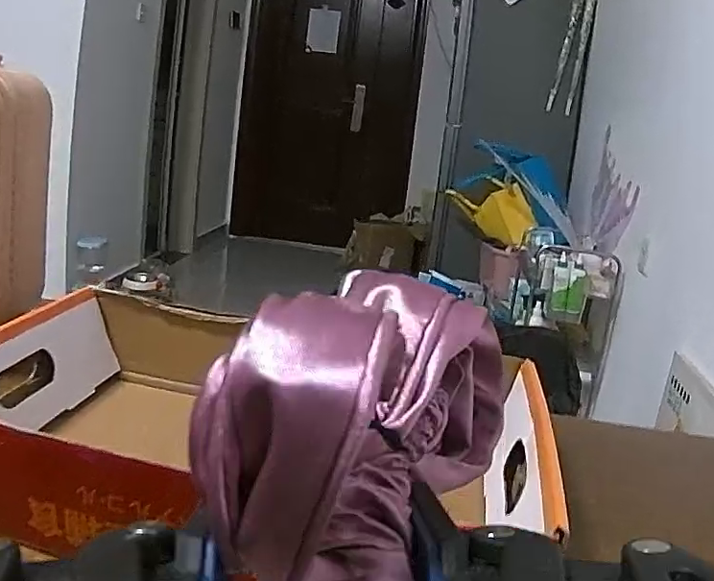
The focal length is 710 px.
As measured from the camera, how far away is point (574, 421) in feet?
1.84

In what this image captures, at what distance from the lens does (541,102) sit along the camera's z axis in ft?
9.35

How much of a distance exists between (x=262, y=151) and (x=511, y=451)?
454.7 centimetres

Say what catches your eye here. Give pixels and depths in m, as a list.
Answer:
- bunched purple satin cloth [338, 424]: 0.097 m
- box [138, 397]: 0.501 m

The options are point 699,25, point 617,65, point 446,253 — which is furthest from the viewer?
point 446,253

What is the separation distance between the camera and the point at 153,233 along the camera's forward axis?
12.338 ft

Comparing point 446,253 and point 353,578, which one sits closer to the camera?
point 353,578

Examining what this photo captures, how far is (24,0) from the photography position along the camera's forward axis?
8.186 feet

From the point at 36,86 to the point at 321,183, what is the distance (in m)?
4.29

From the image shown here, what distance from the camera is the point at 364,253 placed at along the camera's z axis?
4261mm

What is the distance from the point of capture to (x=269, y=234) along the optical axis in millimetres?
4931

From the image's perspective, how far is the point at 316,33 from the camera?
455.4 cm

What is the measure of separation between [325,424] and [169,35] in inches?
152.20

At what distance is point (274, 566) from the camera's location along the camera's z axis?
0.10 m

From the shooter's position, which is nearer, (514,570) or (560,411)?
(514,570)

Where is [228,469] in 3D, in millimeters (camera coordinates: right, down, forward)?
(-18, 26, 100)

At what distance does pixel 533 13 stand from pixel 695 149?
1549mm

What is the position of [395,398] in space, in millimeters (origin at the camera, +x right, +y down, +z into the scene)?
(6, 16, 106)
